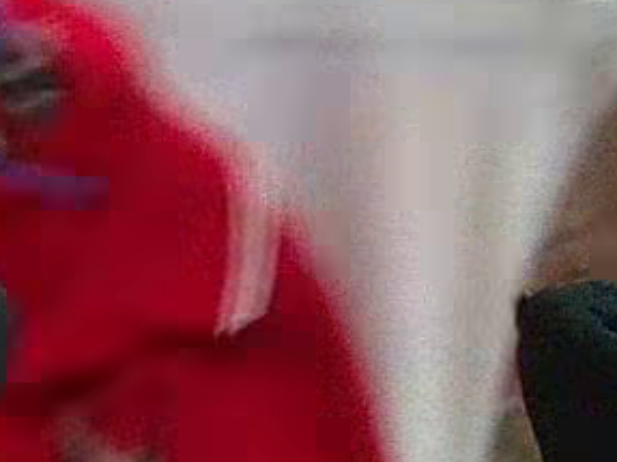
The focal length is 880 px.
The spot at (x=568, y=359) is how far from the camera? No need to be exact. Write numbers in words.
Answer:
ninety-four millimetres
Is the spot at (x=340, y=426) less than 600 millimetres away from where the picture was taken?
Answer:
yes
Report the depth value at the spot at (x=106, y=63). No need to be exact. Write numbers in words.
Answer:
three hundred five millimetres
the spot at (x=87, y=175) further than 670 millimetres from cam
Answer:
no
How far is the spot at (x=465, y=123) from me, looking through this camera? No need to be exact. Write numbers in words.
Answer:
three hundred seventy-four millimetres
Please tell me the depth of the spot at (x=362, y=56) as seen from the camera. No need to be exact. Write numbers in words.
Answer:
three hundred sixty-nine millimetres
